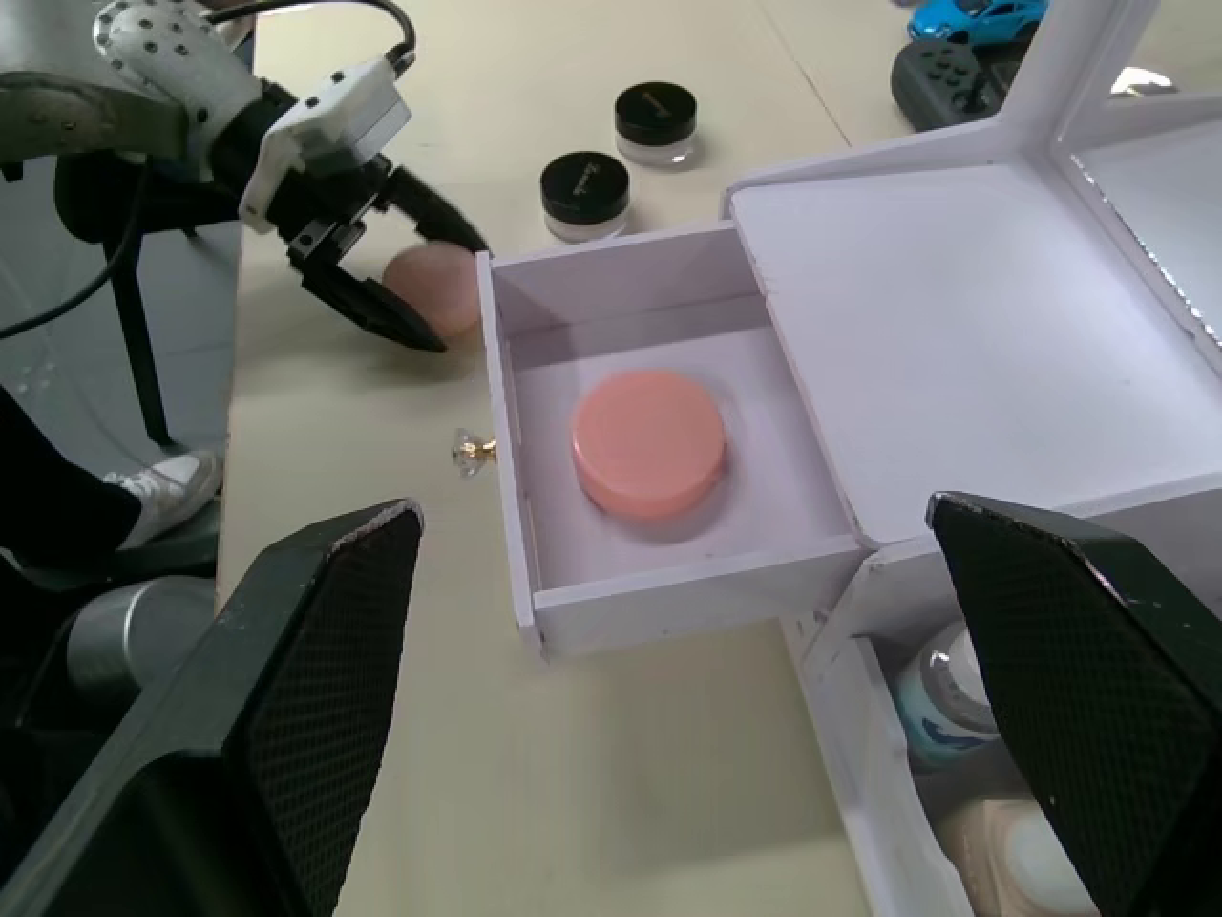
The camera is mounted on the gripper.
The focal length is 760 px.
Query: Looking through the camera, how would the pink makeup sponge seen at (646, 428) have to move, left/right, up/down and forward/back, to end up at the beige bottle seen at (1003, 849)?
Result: Right 3.8 in, down 4.7 in, back 2.2 in
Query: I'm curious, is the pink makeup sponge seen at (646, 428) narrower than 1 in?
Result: No
